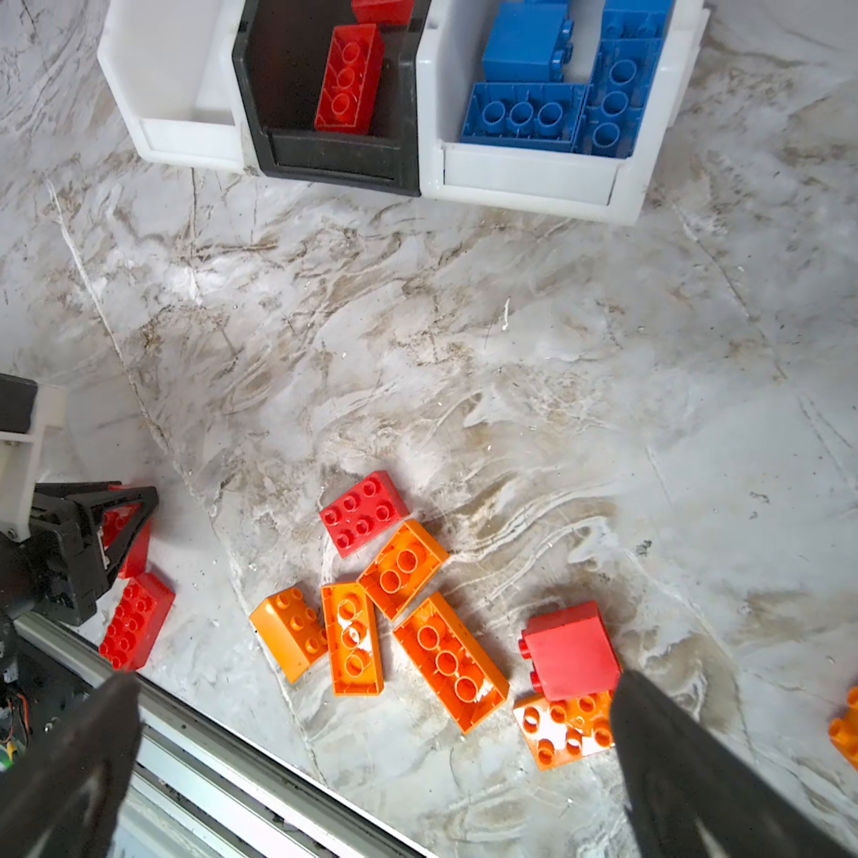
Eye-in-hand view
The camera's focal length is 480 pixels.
**Switching this landscape shot to portrait by rotating it 90 degrees to the left, is the small red lego seen at (x=355, y=43) below or above the small blue square brick seen at (x=527, y=51)?**
below

**Knock the small blue square brick seen at (x=527, y=51) into the small red lego seen at (x=355, y=43): which way does the small red lego seen at (x=355, y=43) go on camera, left or right?**
left

